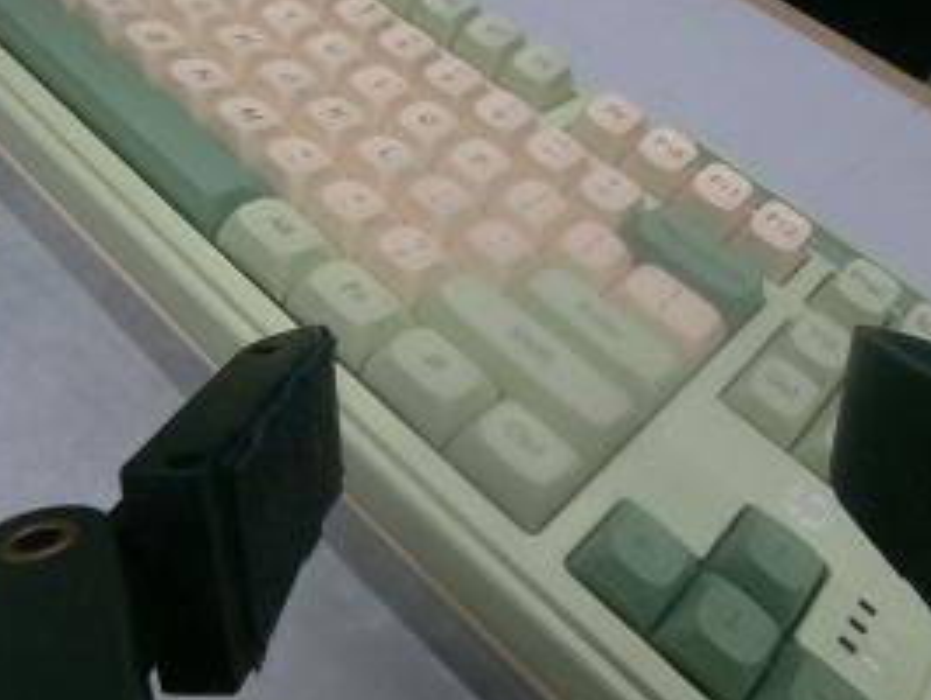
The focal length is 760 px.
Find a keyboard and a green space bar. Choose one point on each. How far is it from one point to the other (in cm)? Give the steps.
Keyboard: pixel (334, 155), depth ≈ 18.8 cm
Green space bar: pixel (180, 159), depth ≈ 16.8 cm
Gap in the image plane ≈ 3.0 cm
Depth gap = 18.8 − 16.8 = 2.0 cm
Straight-line distance = √(gap in the image plane² + depth gap²) = √(3.0² + 2.0²) = 3.6 cm
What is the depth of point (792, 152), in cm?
31.7
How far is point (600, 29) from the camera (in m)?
0.346
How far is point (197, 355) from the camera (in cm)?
16.6
